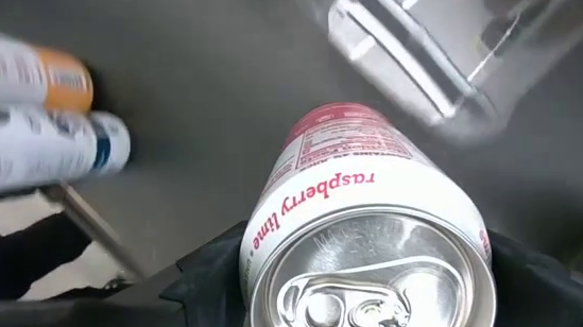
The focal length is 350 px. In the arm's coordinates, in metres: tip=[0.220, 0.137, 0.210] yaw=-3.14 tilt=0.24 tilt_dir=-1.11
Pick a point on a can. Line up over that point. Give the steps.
Can: at (366, 279)
Spot straight below the gripper: (362, 232)
Offset right in the picture: about 0.001 m
Offset up in the picture: about -0.005 m
Picture right, in the arm's axes = (cos(yaw), sin(yaw)) = (cos(-3.14), sin(-3.14)) = (-1.000, -0.002)
Picture up, in the arm's axes = (-sin(yaw), cos(yaw)) = (0.002, -1.000)
Move = offset right * picture right + offset up * picture up = 0.001 * (-1.000, -0.002) + (-0.005) * (0.002, -1.000) = (-0.001, 0.005) m
Goal = tip + move = (0.220, 0.137) + (-0.001, 0.005) = (0.219, 0.142) m
Distance to move = sqrt((-0.001)^2 + 0.005^2) = 0.005 m
Already lined up (within 0.02 m)? 0.005 < 0.02, so yes
